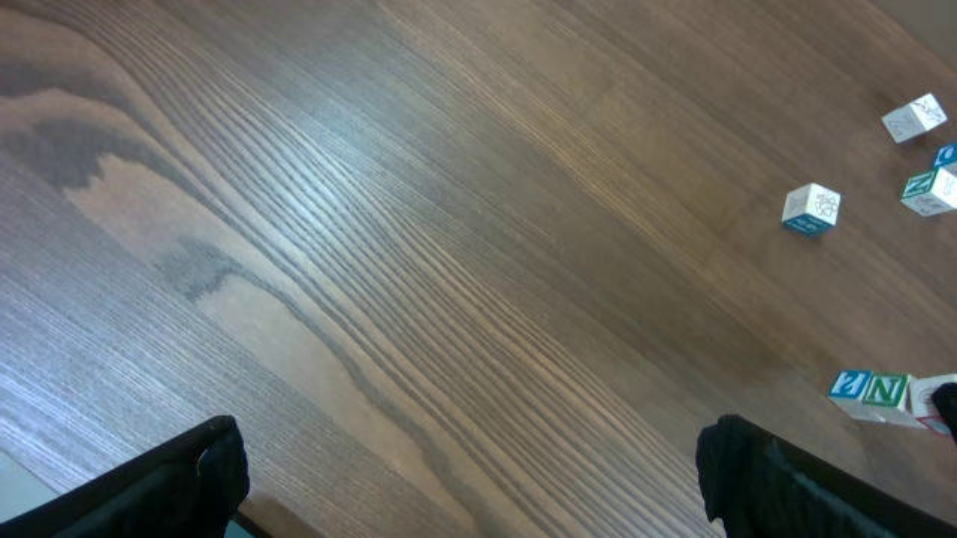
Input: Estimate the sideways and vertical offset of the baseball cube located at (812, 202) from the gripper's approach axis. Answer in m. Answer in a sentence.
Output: The gripper should go 0.288m right and 0.058m down.
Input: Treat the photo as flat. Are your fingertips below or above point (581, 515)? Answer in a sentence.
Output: The fingertips appear above point (581, 515) in the photo.
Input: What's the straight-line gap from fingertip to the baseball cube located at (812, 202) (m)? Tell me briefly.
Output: 0.441m.
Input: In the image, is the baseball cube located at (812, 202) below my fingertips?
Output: No.
